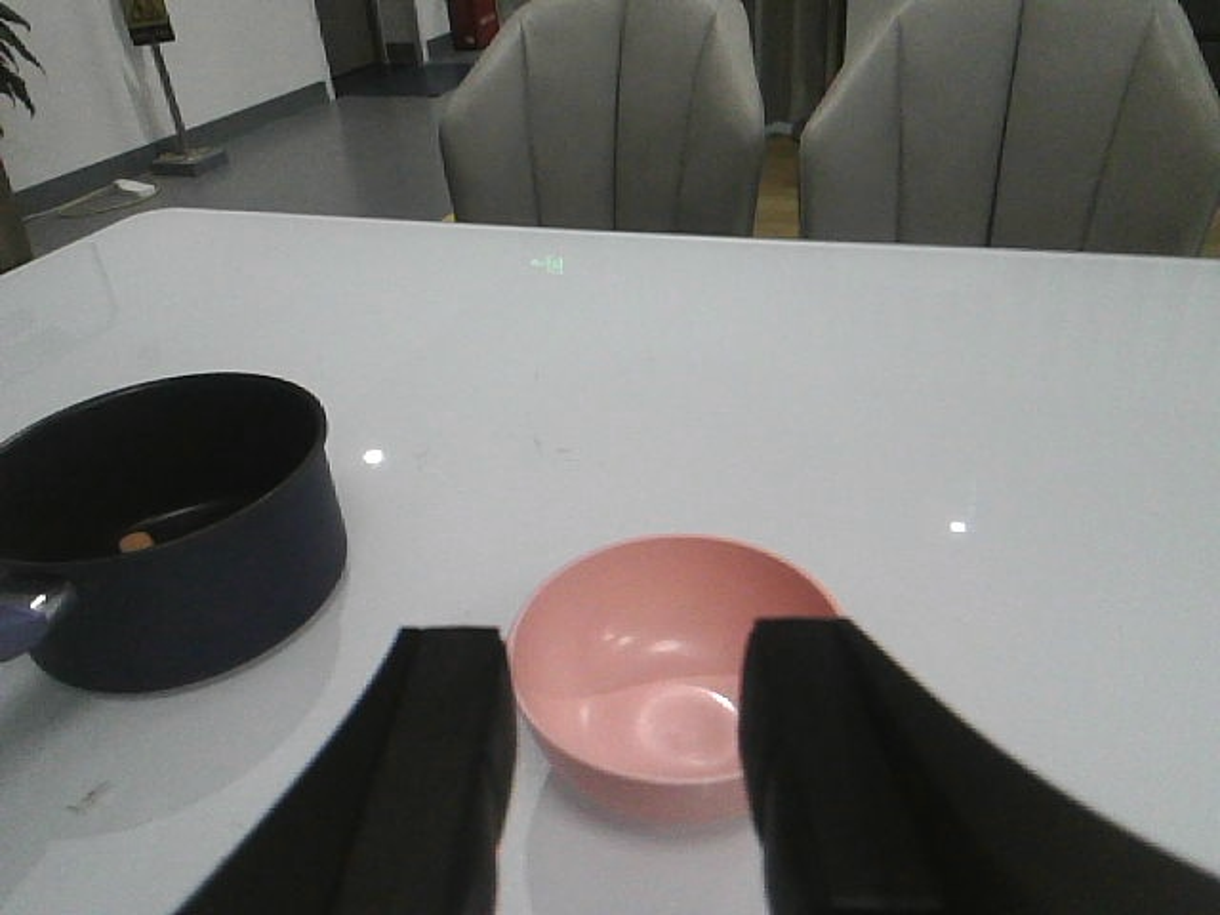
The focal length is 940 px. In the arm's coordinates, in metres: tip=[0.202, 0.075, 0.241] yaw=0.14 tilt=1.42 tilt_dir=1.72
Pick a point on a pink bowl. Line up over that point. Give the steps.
Pink bowl: at (630, 643)
Going straight down, the gripper lands: below the picture
Offset right in the picture ≈ -0.016 m
Offset up in the picture ≈ 0.233 m
Picture right, in the arm's axes = (cos(yaw), sin(yaw)) = (cos(0.14), sin(0.14)) = (0.990, 0.140)
Picture up, in the arm's axes = (-sin(yaw), cos(yaw)) = (-0.140, 0.990)
Move = offset right × picture right + offset up × picture up = -0.016 × (0.990, 0.140) + 0.233 × (-0.140, 0.990) = (-0.048, 0.228) m
New position = tip + move = (0.202, 0.075) + (-0.048, 0.228) = (0.154, 0.303) m
Distance to move = √((-0.048)² + 0.228²) = 0.233 m
Lined up to begin with (within 0.02 m)? 0.233 ≥ 0.02, so no
